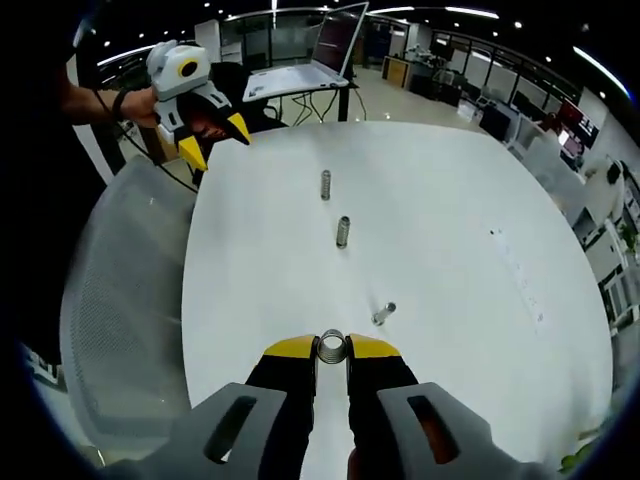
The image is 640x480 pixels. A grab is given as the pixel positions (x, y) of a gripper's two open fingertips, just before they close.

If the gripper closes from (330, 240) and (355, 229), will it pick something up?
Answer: Yes

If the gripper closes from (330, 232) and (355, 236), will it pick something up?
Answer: Yes

